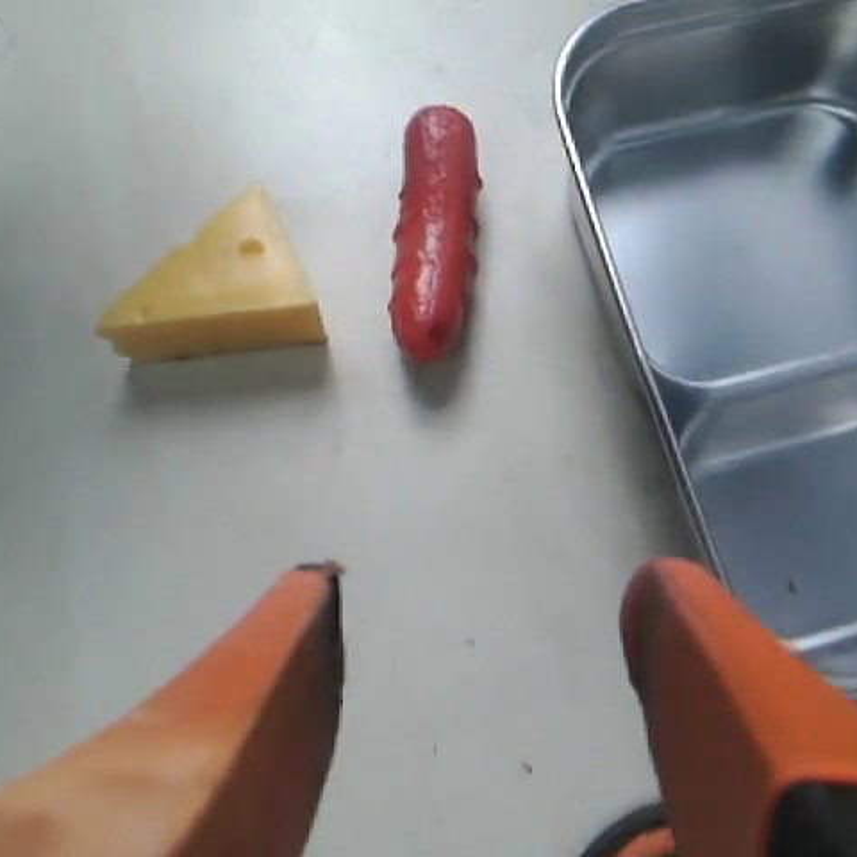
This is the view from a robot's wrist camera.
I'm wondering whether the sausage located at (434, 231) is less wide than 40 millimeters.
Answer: Yes
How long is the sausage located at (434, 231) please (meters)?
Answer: Estimated 0.097 meters.
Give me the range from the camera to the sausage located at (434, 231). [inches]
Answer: Estimated at 11.9 inches.
